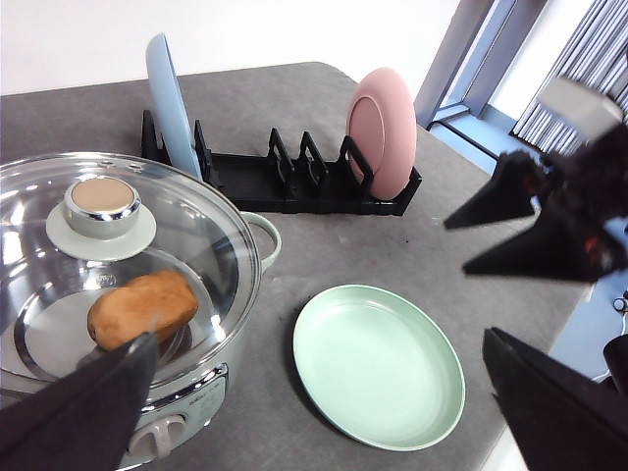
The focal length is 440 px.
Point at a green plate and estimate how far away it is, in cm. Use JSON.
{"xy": [380, 370], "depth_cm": 51.2}
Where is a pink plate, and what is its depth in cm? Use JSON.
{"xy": [380, 118], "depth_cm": 63.7}
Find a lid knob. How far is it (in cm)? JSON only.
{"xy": [101, 208], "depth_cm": 30.1}
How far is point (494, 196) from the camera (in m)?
0.38
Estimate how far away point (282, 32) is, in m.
1.02
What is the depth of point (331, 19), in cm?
111.1
